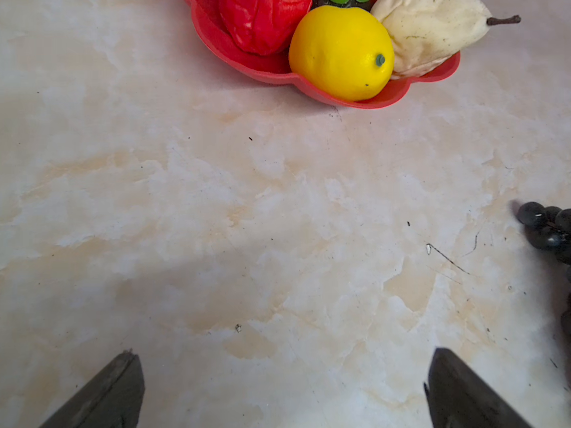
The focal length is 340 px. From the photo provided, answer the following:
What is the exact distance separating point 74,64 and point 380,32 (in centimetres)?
21.0

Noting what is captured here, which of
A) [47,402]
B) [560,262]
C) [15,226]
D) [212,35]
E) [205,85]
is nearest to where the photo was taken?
[47,402]

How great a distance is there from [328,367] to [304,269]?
5.3 cm

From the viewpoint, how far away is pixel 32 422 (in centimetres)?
15.6

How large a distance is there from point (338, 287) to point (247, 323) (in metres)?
0.061

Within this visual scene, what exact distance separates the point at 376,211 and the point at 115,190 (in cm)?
17.6

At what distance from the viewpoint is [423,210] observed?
0.257m

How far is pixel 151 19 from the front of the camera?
0.850ft

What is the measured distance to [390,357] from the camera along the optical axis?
0.209 metres

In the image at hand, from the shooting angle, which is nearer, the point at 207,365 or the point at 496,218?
the point at 207,365

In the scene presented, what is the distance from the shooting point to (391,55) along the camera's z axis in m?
0.209

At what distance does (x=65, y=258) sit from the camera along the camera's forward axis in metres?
0.183

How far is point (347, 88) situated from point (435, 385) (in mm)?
169

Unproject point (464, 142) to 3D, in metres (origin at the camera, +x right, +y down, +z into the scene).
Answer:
(0.159, -0.060, 0.297)

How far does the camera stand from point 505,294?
9.74 inches

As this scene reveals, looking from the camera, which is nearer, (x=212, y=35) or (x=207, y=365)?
(x=207, y=365)

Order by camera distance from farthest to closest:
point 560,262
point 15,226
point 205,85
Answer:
point 560,262, point 205,85, point 15,226

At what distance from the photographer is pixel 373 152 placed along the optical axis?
26.6 centimetres

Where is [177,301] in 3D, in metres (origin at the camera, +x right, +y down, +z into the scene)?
(-0.060, 0.044, 0.190)

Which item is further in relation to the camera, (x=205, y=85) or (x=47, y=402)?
(x=205, y=85)

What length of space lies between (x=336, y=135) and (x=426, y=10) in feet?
0.329

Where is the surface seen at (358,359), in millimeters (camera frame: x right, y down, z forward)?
(43, 78, 204)

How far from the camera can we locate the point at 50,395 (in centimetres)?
16.1
